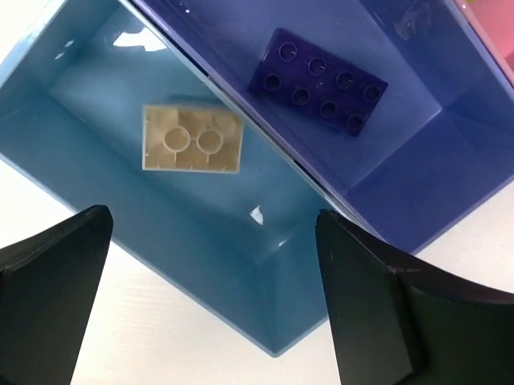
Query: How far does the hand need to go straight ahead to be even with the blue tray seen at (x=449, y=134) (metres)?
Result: 0.056 m more.
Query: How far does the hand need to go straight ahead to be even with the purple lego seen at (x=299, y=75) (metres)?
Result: 0.078 m more.
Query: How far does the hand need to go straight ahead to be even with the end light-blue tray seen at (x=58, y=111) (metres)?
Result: 0.065 m more.
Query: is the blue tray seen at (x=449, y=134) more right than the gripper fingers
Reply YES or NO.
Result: YES
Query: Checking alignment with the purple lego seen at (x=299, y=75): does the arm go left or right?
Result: Right, as far as I can tell.
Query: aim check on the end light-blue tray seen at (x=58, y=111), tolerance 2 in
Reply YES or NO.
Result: NO
